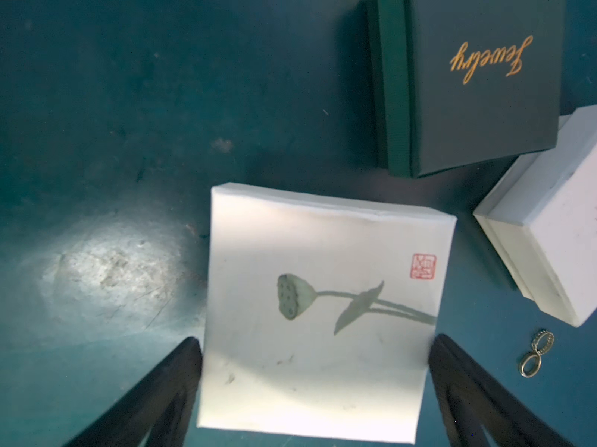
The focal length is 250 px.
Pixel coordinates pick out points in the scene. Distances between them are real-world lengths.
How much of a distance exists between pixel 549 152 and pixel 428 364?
140 millimetres

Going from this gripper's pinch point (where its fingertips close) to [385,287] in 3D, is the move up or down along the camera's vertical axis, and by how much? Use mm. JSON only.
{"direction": "up", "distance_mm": 25}

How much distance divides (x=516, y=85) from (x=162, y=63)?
159 mm

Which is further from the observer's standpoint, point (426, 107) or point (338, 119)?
point (338, 119)

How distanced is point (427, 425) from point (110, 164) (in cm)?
24.7

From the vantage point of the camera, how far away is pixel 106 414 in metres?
0.066

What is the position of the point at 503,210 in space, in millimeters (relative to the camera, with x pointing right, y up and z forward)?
(117, 7, 137)

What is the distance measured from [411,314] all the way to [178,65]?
0.135 metres

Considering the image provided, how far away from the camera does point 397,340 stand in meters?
0.096

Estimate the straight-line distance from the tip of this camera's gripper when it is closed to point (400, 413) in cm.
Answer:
4.2

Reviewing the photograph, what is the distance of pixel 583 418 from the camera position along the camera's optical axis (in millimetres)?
230

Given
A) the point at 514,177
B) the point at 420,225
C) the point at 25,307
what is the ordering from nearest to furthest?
1. the point at 420,225
2. the point at 25,307
3. the point at 514,177

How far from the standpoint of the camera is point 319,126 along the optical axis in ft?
0.415

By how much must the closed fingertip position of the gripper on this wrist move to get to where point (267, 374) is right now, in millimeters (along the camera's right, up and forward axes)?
(-16, -5, 0)

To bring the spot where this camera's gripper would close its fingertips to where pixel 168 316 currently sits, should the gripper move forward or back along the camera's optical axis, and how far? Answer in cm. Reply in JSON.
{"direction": "forward", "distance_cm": 2.9}

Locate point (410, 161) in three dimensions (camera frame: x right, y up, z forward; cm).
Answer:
(4.9, 2.5, 10.6)

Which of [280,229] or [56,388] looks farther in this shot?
[56,388]

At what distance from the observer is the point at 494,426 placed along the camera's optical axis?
6.3 centimetres

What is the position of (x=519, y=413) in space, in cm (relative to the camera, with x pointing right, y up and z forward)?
(5.5, -4.4, 6.1)

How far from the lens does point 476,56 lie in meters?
0.103

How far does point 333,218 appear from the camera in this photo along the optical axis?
91mm

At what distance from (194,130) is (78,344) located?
10.5 centimetres

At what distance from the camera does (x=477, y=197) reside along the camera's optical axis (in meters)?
0.158

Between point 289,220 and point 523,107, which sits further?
point 523,107

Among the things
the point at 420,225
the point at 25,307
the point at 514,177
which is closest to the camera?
the point at 420,225

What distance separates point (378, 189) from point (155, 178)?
112 mm

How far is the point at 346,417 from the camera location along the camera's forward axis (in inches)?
3.94
